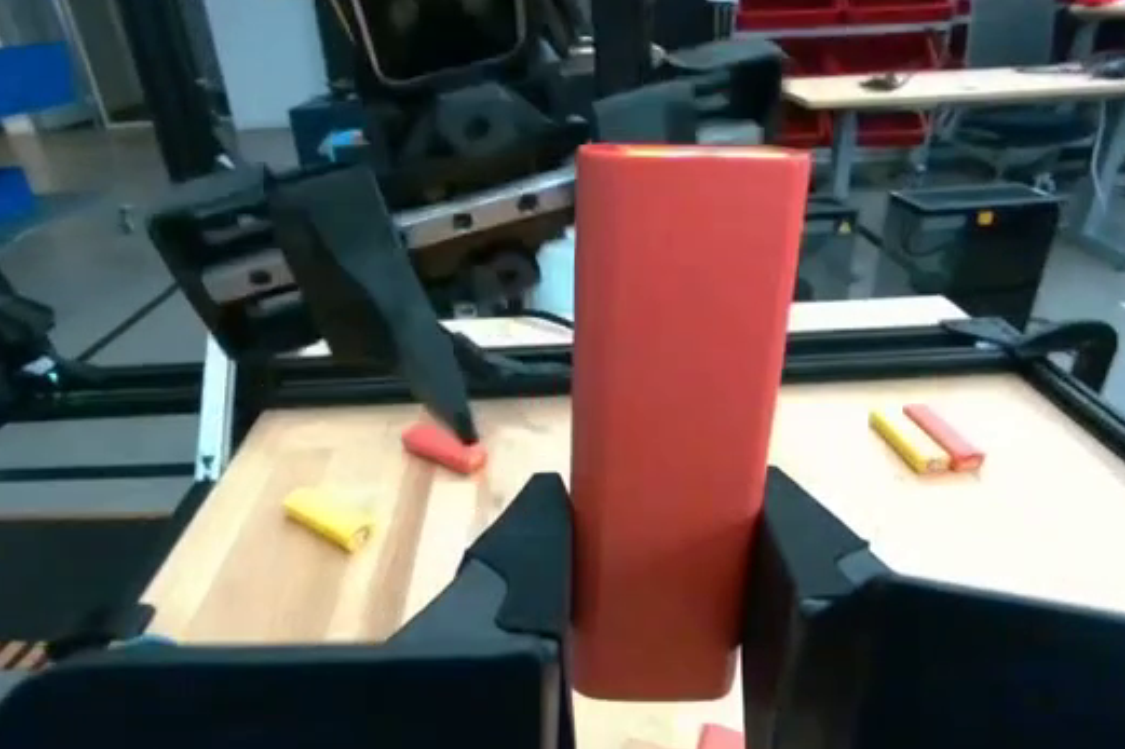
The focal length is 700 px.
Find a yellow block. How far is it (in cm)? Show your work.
Pixel: (920, 452)
Edges: (879, 411), (940, 472)
Apparent size = sqrt((940 - 879)^2 + (472 - 411)^2) = 86 px
Physical size: about 6.9 cm
Distance = focal length * physical size / apparent size = 700 * 6.9 / 86 = 56.2 cm
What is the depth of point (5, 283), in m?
0.65
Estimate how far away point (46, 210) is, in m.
3.81
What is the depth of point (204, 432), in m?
0.59
